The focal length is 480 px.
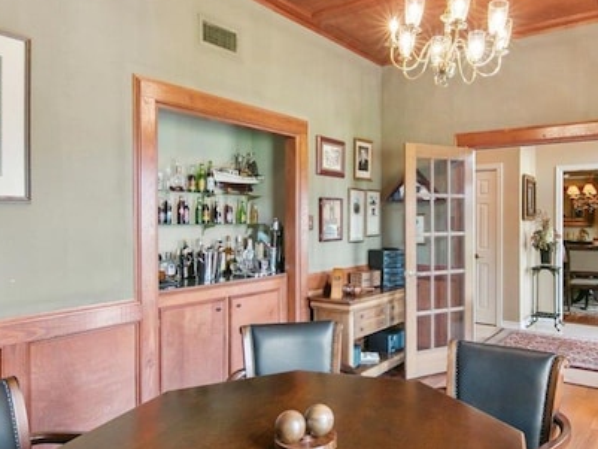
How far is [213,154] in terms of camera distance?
4008 mm

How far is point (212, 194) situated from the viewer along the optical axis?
394 centimetres

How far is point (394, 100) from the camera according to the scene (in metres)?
4.96

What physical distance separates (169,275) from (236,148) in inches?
49.4

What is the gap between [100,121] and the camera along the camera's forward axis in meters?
2.79

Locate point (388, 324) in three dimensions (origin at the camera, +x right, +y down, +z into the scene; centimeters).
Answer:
(82, 91, 432)

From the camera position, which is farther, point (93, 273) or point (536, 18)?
point (536, 18)

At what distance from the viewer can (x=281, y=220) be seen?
13.8 feet

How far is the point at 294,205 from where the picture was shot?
3.99 m

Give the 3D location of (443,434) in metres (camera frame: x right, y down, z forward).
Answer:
(0.44, 0.64, 1.43)

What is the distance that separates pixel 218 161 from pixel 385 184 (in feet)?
6.11

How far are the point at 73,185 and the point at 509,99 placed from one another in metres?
3.53

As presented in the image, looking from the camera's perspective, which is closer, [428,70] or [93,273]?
[93,273]

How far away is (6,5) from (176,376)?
2.18 meters

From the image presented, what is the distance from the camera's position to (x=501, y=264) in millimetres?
6176

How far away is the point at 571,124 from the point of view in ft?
12.5

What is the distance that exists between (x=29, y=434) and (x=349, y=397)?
107cm

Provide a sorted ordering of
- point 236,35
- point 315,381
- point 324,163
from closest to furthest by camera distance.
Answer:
point 315,381, point 236,35, point 324,163

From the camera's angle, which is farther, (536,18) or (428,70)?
(428,70)

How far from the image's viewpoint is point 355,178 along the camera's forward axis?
470cm

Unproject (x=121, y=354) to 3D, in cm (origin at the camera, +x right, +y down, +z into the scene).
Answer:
(-97, 72, 285)

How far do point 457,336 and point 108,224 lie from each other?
315 centimetres

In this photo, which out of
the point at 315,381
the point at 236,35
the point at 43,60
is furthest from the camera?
the point at 236,35
